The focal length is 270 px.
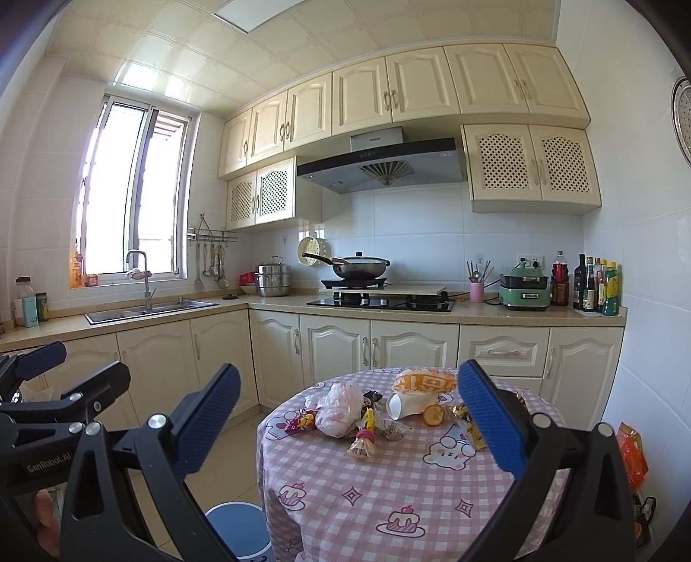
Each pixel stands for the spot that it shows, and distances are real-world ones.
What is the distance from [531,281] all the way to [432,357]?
562 mm

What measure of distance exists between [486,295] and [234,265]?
1.936 m

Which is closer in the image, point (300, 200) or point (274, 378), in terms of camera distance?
point (274, 378)

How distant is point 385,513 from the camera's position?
0.230m

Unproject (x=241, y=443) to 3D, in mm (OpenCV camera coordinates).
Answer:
(-625, 898, 1276)

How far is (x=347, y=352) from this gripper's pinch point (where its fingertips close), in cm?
119.5

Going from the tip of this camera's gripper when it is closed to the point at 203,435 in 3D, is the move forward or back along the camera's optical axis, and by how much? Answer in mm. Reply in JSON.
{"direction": "back", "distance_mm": 53}

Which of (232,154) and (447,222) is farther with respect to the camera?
(232,154)

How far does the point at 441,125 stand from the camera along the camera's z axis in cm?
118.6

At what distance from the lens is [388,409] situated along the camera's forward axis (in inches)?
18.87

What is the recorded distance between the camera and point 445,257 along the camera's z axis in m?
1.577

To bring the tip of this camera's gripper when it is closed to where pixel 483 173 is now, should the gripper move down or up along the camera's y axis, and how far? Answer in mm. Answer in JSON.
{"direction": "up", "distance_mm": 630}

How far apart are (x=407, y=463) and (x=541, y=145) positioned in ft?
4.936

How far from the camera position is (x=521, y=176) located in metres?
1.050

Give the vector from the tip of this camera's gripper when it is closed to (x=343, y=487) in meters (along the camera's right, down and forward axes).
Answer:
(-0.008, 0.226, 0.153)

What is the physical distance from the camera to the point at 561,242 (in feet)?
3.996

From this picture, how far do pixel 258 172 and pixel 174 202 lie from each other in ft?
2.447

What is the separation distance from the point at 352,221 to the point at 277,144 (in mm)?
769

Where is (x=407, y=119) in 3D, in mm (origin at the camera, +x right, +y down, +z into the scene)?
(312, -898, 1178)

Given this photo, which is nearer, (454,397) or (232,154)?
(454,397)

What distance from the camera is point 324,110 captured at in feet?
4.576

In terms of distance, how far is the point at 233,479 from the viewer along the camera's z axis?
0.966 meters

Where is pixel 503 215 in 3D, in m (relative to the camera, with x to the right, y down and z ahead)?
(0.948, -0.450, 1.386)

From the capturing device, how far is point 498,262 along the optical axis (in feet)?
4.666

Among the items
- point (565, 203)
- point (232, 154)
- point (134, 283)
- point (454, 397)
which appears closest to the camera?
point (454, 397)

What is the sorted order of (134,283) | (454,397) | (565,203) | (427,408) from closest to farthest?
(427,408)
(454,397)
(565,203)
(134,283)

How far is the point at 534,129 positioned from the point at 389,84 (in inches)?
33.71
